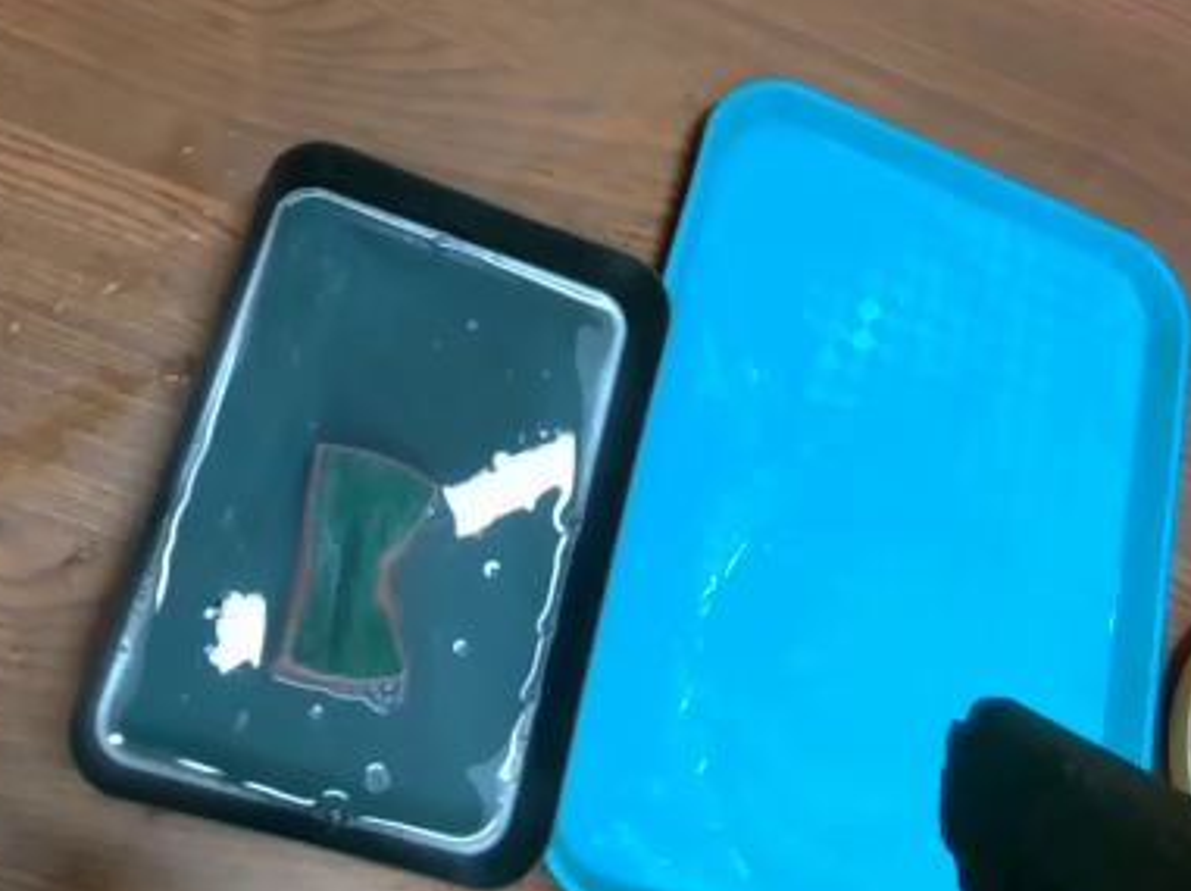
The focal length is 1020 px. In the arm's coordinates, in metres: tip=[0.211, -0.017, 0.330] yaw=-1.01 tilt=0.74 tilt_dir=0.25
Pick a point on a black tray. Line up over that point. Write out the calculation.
Black tray: at (436, 345)
Where the gripper would land: (232, 655)
Error right in the image ≈ 0.082 m
Error up in the image ≈ 0.135 m
Image right, in the arm's axes = (cos(yaw), sin(yaw)) = (cos(-1.01), sin(-1.01)) = (0.532, -0.847)
Image up, in the arm's axes = (-sin(yaw), cos(yaw)) = (0.847, 0.532)
Move = error right × image right + error up × image up = 0.082 × (0.532, -0.847) + 0.135 × (0.847, 0.532) = (0.158, 0.002) m
Target = tip + move = (0.211, -0.017) + (0.158, 0.002) = (0.369, -0.015) m
Length of the move = √(0.158² + 0.002²) = 0.158 m
Lined up to begin with (within 0.02 m)? 0.158 ≥ 0.02, so no
